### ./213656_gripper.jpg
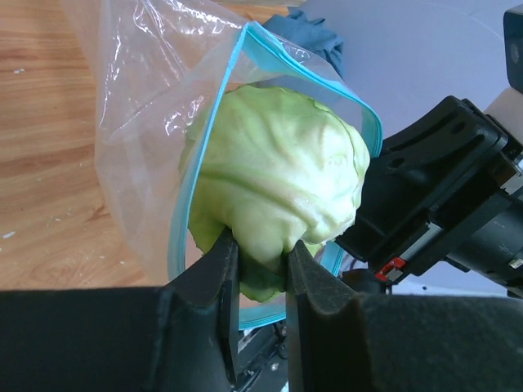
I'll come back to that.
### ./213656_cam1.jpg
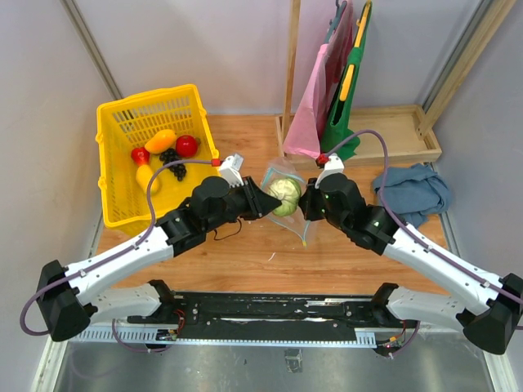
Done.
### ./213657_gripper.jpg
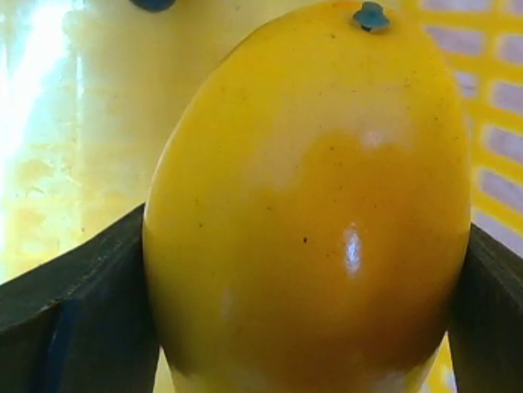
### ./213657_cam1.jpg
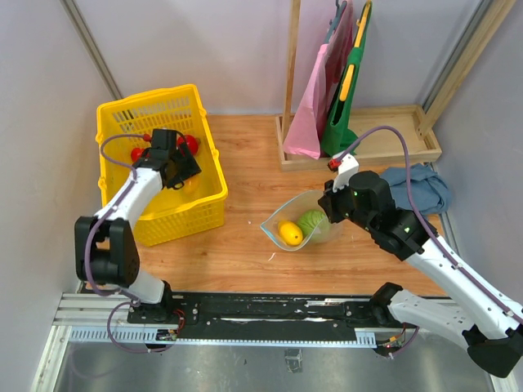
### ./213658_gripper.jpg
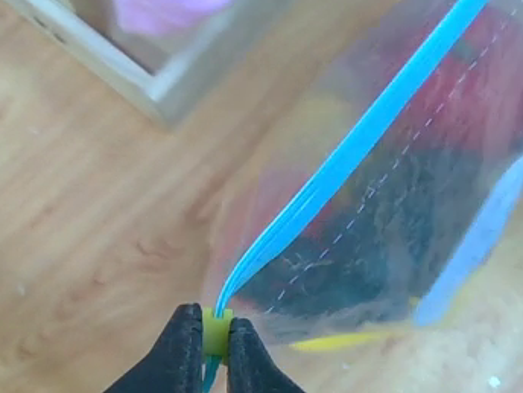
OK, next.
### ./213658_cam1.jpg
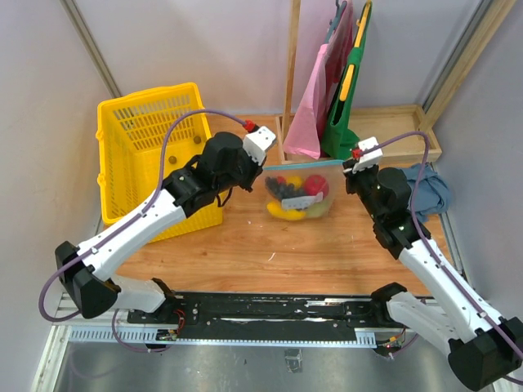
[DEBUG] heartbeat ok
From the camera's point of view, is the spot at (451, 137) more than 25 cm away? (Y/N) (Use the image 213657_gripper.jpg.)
N.
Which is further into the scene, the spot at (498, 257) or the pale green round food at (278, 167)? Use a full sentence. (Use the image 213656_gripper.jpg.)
Ranking the spot at (498, 257) and the pale green round food at (278, 167) by depth, the farther comes out as the spot at (498, 257).
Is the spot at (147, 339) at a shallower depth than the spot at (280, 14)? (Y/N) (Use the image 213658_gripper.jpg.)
Y.
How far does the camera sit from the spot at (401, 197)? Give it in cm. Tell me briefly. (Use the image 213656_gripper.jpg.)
The depth of the spot at (401, 197) is 18.2 cm.
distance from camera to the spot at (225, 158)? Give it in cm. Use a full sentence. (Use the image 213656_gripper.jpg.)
Relative to the camera, the spot at (225, 158) sits at a depth of 12.3 cm.
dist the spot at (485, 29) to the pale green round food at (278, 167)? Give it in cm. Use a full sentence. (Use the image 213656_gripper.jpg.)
The direct distance between the spot at (485, 29) and the pale green round food at (278, 167) works out to 60.9 cm.
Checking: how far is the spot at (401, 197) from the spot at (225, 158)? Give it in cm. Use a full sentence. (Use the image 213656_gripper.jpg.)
Between the spot at (401, 197) and the spot at (225, 158), the distance is 11.2 cm.
